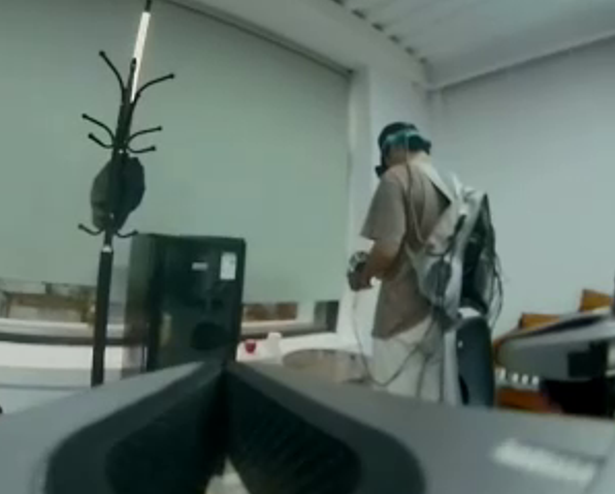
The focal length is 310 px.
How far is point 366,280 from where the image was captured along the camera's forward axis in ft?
4.110

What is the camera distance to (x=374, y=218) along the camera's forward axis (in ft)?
3.725

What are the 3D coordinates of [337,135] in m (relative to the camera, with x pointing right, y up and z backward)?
(0.251, 0.833, -2.326)

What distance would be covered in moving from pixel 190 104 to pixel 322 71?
1.179 metres

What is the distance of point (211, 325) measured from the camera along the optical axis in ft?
3.658

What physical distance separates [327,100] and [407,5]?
94.9 centimetres

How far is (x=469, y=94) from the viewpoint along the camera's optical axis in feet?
9.026

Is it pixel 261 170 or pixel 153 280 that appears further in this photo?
pixel 261 170

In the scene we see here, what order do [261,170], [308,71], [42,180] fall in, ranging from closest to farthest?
[42,180]
[261,170]
[308,71]

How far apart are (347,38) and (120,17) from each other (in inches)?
62.18

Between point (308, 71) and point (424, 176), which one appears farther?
point (308, 71)

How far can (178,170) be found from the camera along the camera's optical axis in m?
1.511

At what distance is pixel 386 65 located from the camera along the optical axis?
2.393m

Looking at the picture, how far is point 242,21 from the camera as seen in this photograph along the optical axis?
5.610 feet

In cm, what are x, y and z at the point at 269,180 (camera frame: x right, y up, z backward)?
(-22.8, 41.2, -192.0)

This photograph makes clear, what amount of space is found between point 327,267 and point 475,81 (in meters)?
2.250

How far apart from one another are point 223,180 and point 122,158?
31.98 inches

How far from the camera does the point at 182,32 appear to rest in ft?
4.758

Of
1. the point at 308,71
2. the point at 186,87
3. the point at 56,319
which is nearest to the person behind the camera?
the point at 56,319

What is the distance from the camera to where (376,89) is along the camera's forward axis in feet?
7.693

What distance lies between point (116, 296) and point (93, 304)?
162 mm

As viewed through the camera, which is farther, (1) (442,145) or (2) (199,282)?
(1) (442,145)

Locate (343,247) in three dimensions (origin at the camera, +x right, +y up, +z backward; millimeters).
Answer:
(271, -1, -2415)
